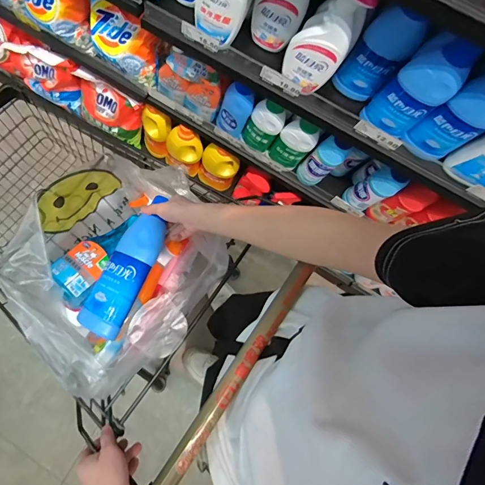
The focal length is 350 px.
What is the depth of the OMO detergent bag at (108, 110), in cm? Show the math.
Edges: (81, 79), (139, 148)
Real size ≈ 32.2 cm
Size in pixels = √((139 − 81)² + (148 − 79)²) = 90 px
Depth = focal length × real size / size in pixels = 350 × 32.2 / 90 = 125.2 cm
